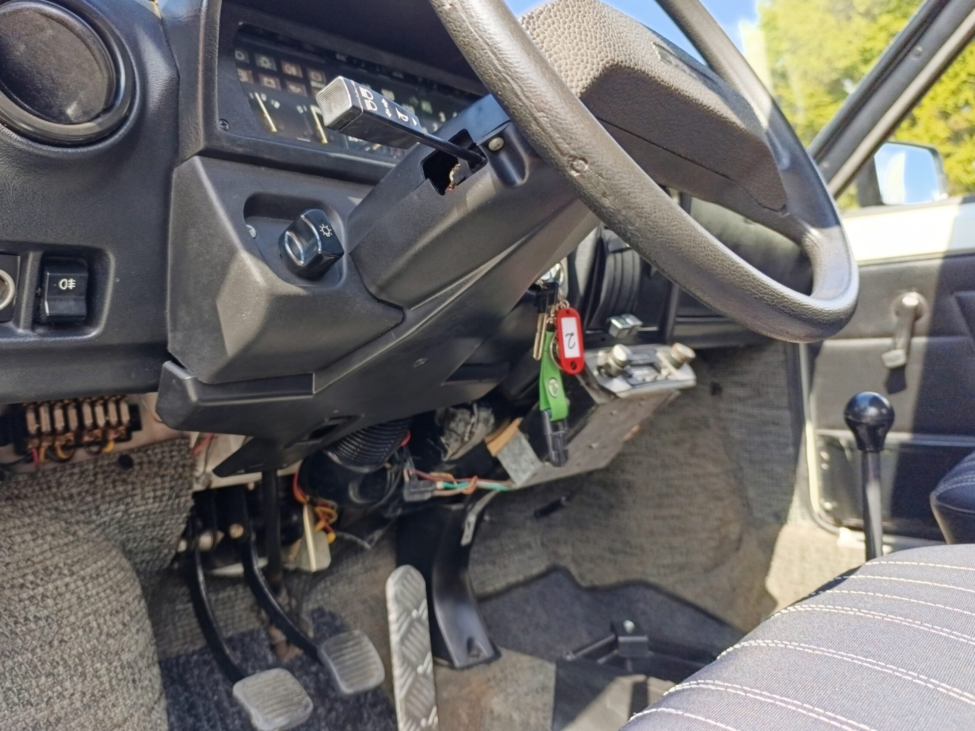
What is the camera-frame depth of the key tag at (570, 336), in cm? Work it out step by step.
Edges: (567, 305), (571, 374)
Actual size parallel to the image plane ≈ 5.4 cm
Size in pixels = √((571 - 567)² + (374 - 305)²) = 69 px
Focal length ≈ 730 px
Depth = focal length × actual size / size in pixels = 730 × 5.4 / 69 = 57.1 cm
